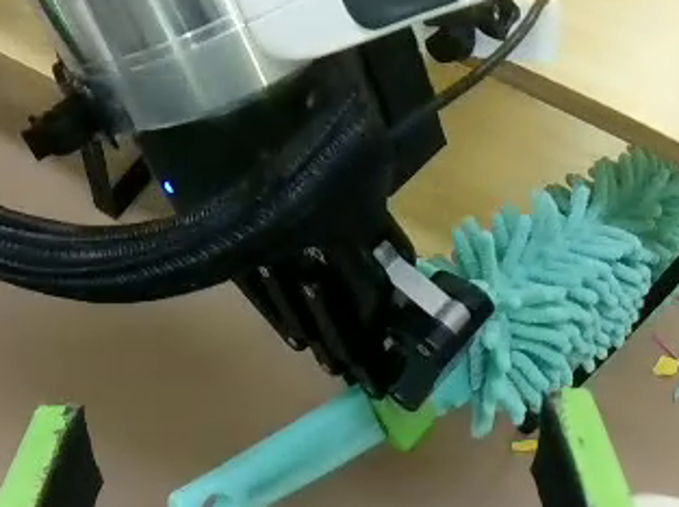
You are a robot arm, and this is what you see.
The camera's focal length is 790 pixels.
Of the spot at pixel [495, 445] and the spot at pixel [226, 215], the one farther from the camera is the spot at pixel [495, 445].
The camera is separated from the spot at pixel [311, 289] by twenty-six centimetres.
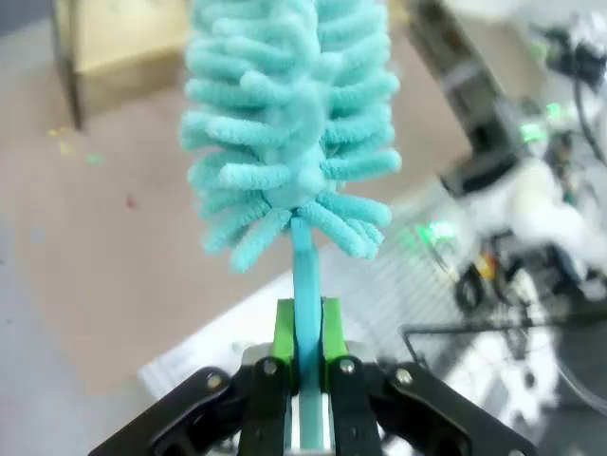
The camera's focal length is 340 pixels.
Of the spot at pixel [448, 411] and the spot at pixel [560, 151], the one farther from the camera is the spot at pixel [560, 151].
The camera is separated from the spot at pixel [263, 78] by ten centimetres.
